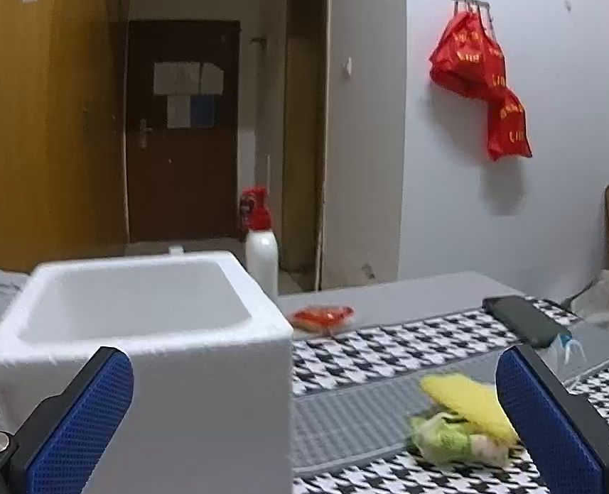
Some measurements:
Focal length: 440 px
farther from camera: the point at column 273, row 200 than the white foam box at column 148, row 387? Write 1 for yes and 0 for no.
1
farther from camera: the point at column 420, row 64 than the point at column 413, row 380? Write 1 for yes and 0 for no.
1
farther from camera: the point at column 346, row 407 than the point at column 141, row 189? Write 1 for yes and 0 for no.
0
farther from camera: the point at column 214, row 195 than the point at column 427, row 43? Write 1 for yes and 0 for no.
1
